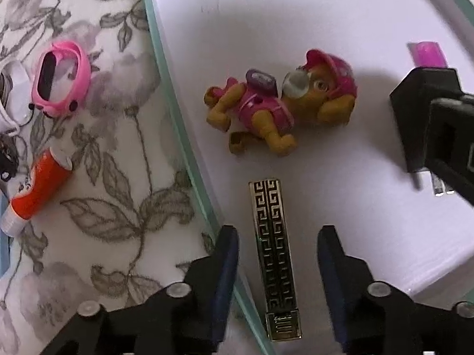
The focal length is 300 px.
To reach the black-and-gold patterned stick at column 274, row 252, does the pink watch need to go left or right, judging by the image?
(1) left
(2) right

(2) right

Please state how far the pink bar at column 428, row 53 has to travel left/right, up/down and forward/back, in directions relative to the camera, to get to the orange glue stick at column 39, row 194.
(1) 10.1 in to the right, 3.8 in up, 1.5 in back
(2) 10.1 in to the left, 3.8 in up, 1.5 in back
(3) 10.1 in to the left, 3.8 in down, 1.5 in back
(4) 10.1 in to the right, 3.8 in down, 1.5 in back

(3) 10.1 in to the left, 3.8 in down, 1.5 in back

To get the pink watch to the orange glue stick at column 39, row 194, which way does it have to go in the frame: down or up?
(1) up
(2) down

(2) down

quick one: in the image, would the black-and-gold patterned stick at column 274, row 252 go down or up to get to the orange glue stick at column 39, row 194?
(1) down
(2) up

(2) up

